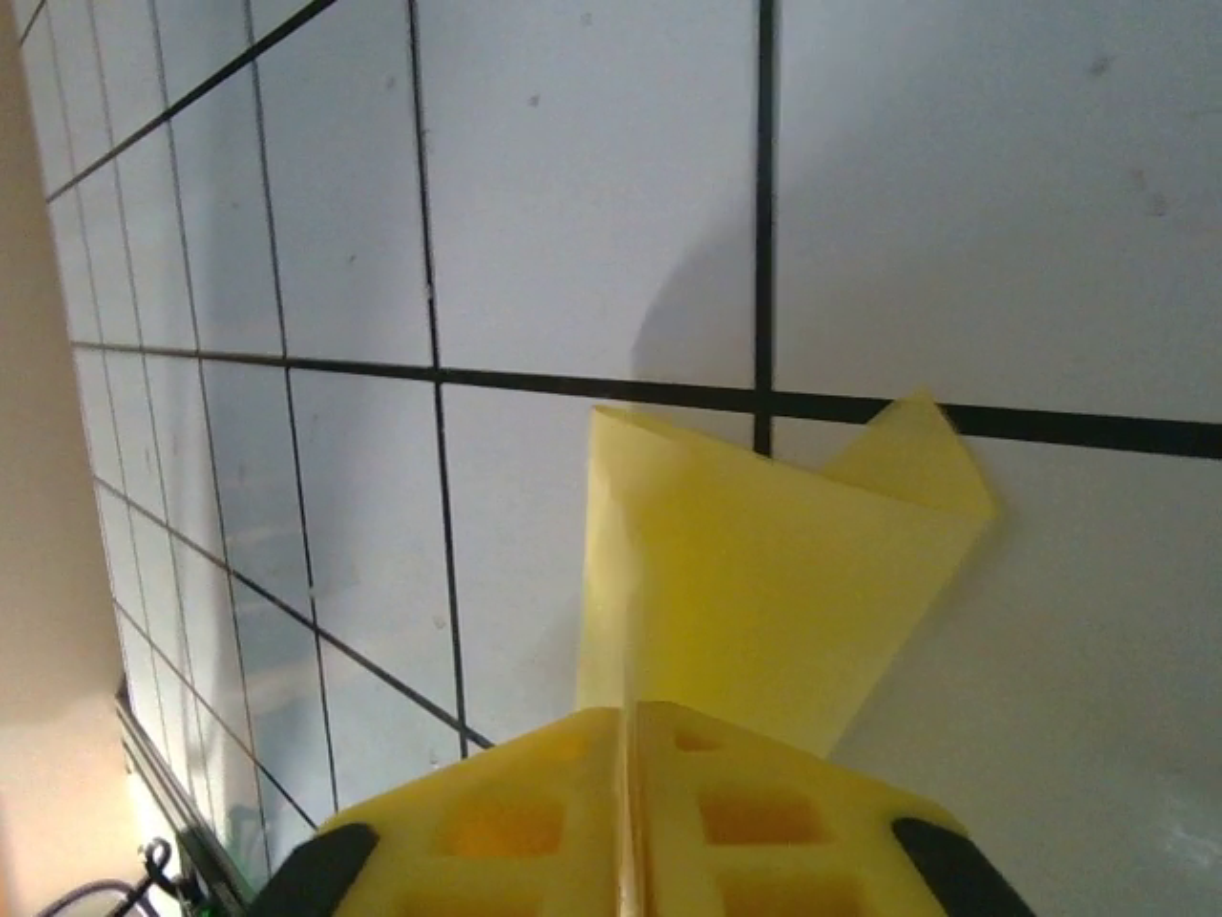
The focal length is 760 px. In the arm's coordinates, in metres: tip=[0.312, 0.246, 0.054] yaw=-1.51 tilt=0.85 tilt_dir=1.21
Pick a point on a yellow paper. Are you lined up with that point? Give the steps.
Yellow paper: pixel (757, 587)
Going straight down, the gripper lands at: (812, 649)
Gap right in the image ≈ -0.010 m
Gap up in the image ≈ 0.009 m
Image right, in the arm's axes = (cos(yaw), sin(yaw)) = (cos(-1.51), sin(-1.51)) = (0.061, -0.998)
Image up, in the arm's axes = (-sin(yaw), cos(yaw)) = (0.998, 0.061)
Move = gap right * image right + gap up * image up = -0.010 * (0.061, -0.998) + 0.009 * (0.998, 0.061) = (0.008, 0.011) m
Target = tip + move = (0.312, 0.246) + (0.008, 0.011) = (0.320, 0.257) m
Length of the move = sqrt(0.008^2 + 0.011^2) = 0.014 m
Lined up (within 0.02 m)? 0.014 < 0.02, so yes
